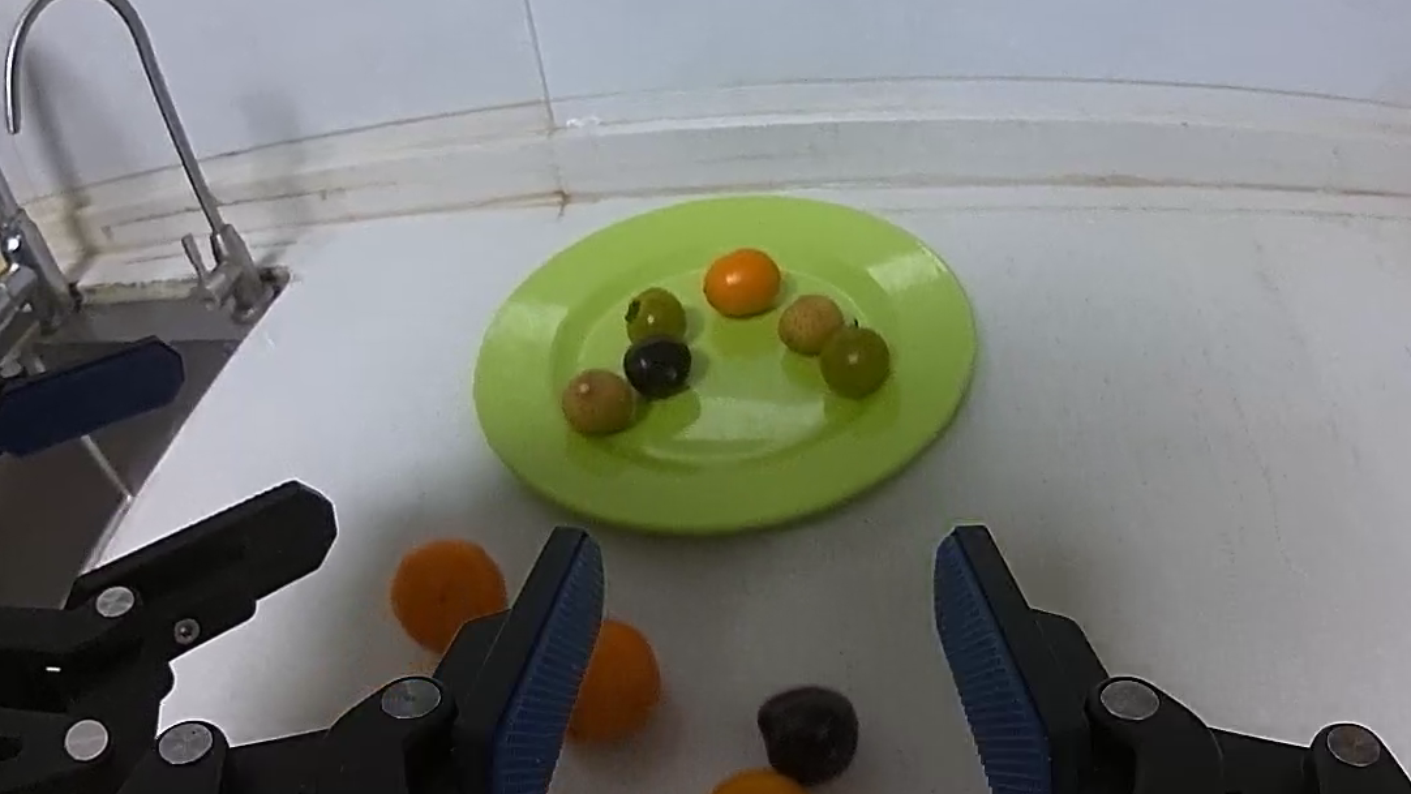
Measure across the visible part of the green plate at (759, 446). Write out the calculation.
Actual size ~ 21.1 cm
Edge pixels: (475, 401), (973, 329)
Apparent size = sqrt((973 - 475)**2 + (401 - 329)**2) = 503 px
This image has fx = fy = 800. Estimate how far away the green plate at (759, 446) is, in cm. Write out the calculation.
Depth = focal length * actual size / apparent size = 800 * 21.1 / 503 = 33.6 cm
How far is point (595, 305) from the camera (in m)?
0.378
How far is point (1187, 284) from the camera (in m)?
0.368
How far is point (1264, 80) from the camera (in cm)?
40.6
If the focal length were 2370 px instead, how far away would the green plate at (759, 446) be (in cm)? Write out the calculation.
Depth = focal length * actual size / apparent size = 2370 * 21.1 / 503 = 99.4 cm
